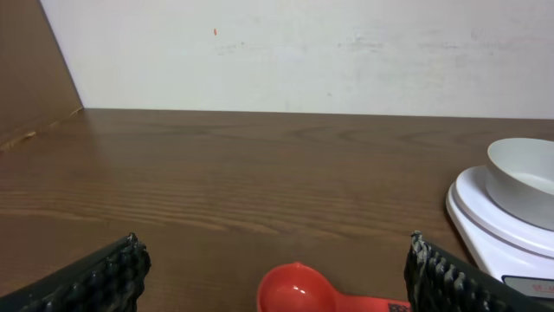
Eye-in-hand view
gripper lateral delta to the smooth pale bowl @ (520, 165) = right by 0.283 meters
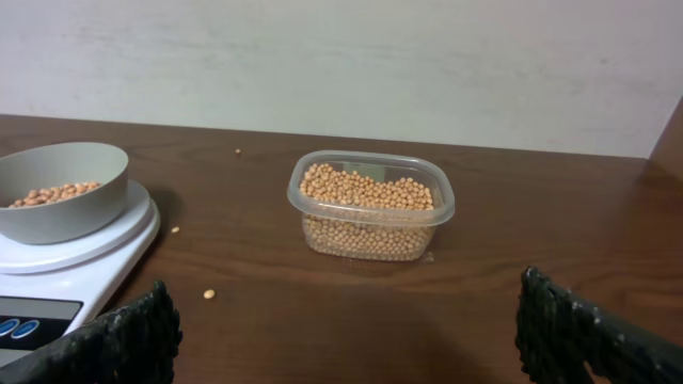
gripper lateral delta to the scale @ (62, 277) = left by 0.225 meters
